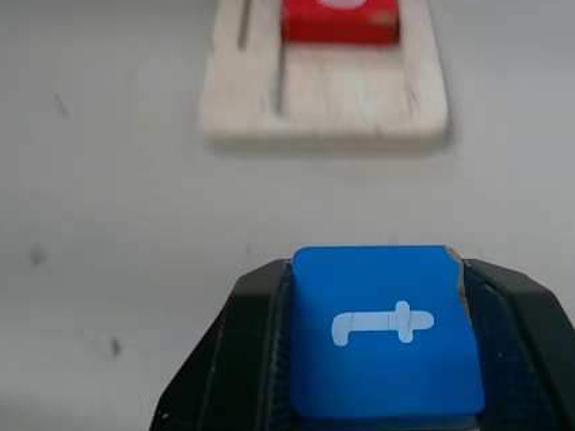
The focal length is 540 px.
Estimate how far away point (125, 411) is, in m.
0.093
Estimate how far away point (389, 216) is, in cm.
11.6
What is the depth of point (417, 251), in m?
0.098
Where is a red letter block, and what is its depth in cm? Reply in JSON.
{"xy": [338, 3], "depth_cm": 14.4}
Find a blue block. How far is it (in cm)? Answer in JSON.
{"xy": [383, 336], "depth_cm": 8.8}
